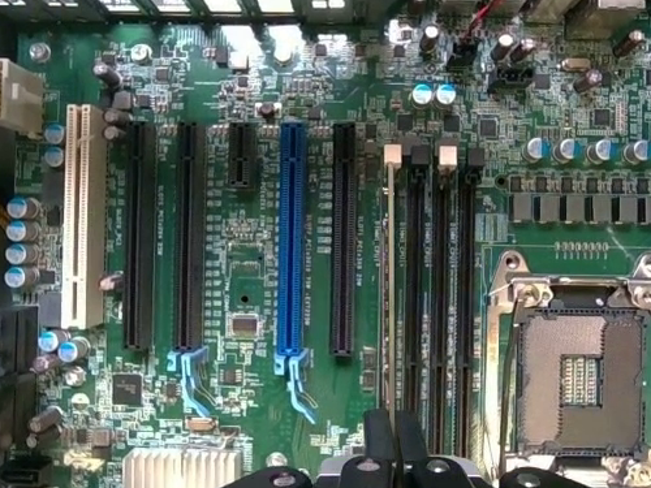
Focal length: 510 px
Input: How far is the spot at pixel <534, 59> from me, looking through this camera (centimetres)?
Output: 20.1 centimetres
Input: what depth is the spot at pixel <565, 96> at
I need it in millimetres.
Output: 201 millimetres
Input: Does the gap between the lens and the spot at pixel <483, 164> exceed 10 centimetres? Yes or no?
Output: yes
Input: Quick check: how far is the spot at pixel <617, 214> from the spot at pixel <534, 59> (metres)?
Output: 0.070 metres
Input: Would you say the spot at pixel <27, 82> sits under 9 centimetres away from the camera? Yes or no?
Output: no
